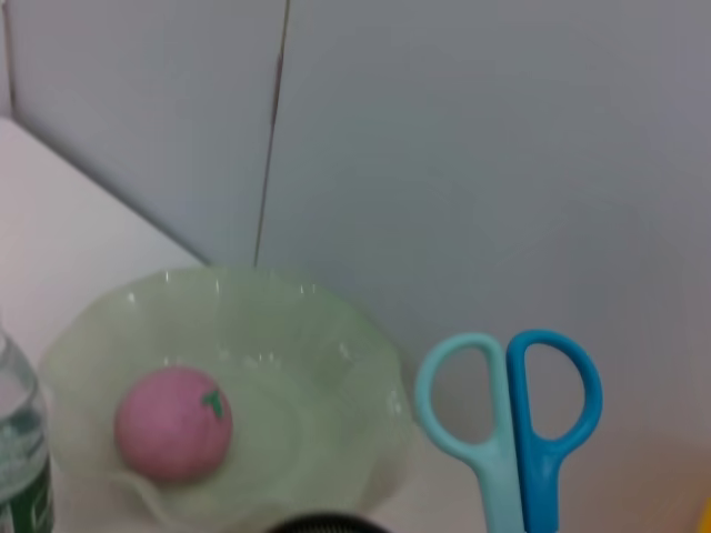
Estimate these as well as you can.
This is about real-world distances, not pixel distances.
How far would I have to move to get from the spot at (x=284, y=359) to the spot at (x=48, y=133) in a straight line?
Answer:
About 40.1 cm.
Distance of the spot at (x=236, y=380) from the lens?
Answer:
About 47.3 cm.
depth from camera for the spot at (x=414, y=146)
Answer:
About 39.8 cm.
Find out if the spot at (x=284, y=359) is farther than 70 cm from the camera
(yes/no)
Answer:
No.
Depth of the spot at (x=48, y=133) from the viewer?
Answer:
About 69.9 cm.
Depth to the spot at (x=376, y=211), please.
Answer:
About 43.4 cm.
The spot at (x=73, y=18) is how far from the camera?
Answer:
About 59.9 cm.
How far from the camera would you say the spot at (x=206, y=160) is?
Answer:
About 53.7 cm.
